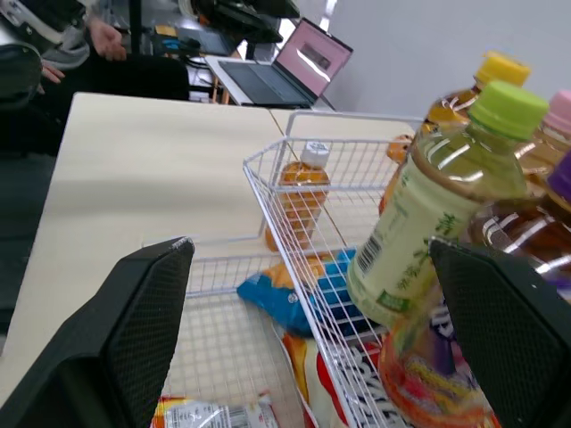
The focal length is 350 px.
- In terms of distance from the camera, by what margin does the spot at (557, 96) exceed the spot at (527, 112)? A rough figure will do.
- 1 inch
- Checking: how far is the spot at (202, 218) from my camera right now?
1) 3 inches 2) 19 inches 3) 6 inches 4) 11 inches
- 2) 19 inches
- please estimate depth for the spot at (39, 311)
1) 13 inches 2) 7 inches
- 1) 13 inches
- i need the depth for the spot at (424, 225)
1) 5 inches 2) 8 inches
- 2) 8 inches
- what is distance of the spot at (483, 152) to the camera
1) 4 inches 2) 7 inches
- 2) 7 inches
- From the spot at (557, 96), how far is the spot at (527, 112)?
1) 2 inches 2) 9 inches 3) 4 inches 4) 1 inch
- 1) 2 inches
- does the spot at (549, 298) exceed 4 inches in distance from the camera
1) Yes 2) No
- 2) No
